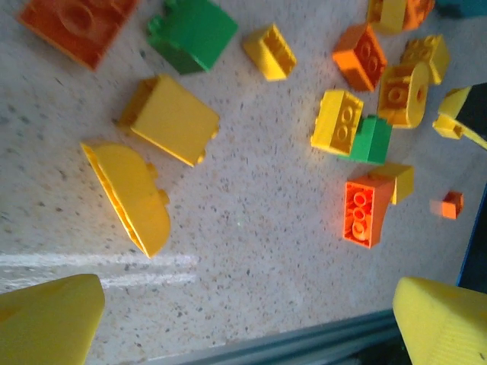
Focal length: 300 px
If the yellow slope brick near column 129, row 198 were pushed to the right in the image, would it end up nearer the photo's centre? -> yes
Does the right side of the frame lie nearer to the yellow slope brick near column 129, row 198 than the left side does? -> no
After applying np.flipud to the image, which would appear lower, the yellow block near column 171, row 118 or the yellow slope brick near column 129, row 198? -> the yellow block
